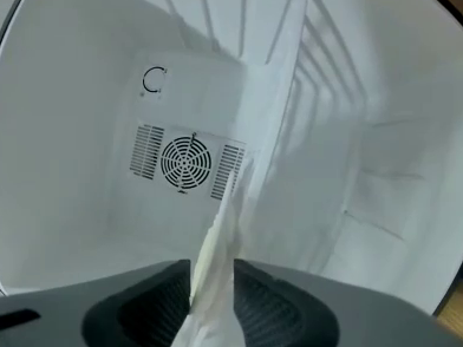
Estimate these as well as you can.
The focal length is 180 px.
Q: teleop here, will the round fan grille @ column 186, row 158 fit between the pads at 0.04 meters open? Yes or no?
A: No
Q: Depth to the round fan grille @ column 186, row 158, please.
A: Around 0.266 meters.
